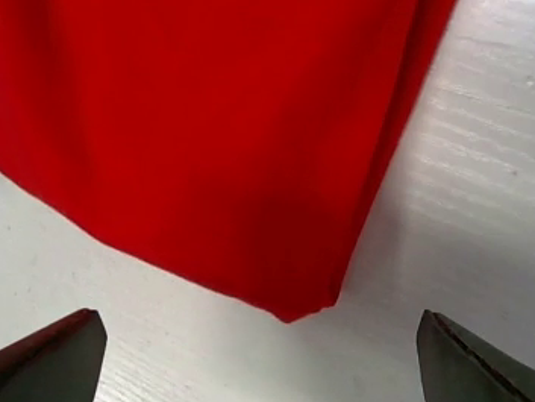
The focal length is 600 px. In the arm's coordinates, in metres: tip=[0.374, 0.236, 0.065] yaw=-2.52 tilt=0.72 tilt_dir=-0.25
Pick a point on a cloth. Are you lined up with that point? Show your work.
Cloth: at (188, 62)
Spot straight below the gripper: (333, 268)
Offset right in the image ≈ -0.049 m
Offset up in the image ≈ 0.059 m
Image right, in the arm's axes = (cos(yaw), sin(yaw)) = (cos(-2.52), sin(-2.52)) = (-0.813, -0.582)
Image up, in the arm's axes = (-sin(yaw), cos(yaw)) = (0.582, -0.813)
Move = offset right × image right + offset up × image up = -0.049 × (-0.813, -0.582) + 0.059 × (0.582, -0.813) = (0.074, -0.019) m
New position = tip + move = (0.374, 0.236) + (0.074, -0.019) = (0.448, 0.217) m
Distance to move = √(0.074² + (-0.019)²) = 0.076 m
Lined up (within 0.02 m)? 0.076 ≥ 0.02, so no
